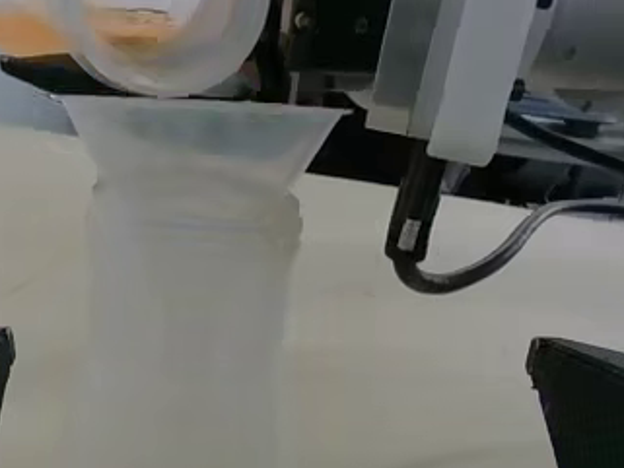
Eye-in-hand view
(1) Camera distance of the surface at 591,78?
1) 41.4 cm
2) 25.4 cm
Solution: 2
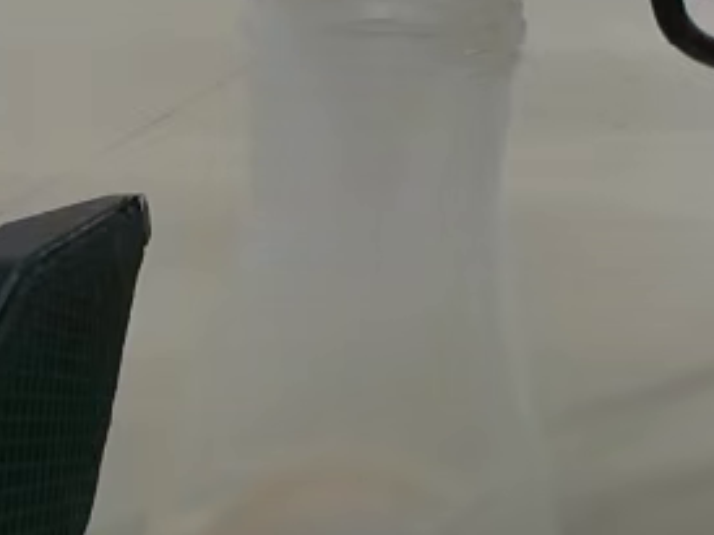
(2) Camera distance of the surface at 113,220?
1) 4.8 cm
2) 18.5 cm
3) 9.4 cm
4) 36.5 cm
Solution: 3
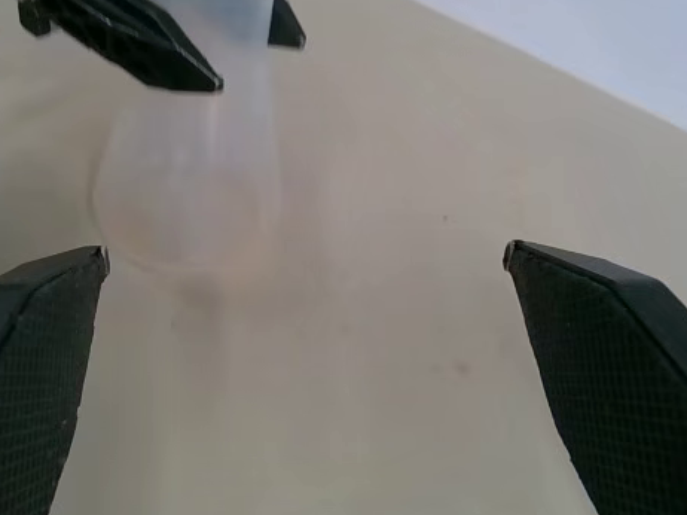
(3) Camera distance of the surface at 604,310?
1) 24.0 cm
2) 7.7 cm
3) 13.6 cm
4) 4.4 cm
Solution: 2
